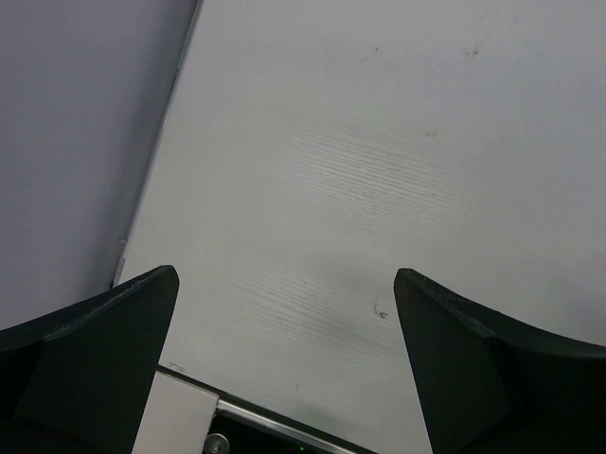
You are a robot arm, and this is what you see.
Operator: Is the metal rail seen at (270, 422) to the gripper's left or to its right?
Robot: left
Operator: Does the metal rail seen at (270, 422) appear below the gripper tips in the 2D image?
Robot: yes
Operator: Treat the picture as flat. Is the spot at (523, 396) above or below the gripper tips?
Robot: below
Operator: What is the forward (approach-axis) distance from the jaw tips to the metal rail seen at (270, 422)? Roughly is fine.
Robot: around 1 cm
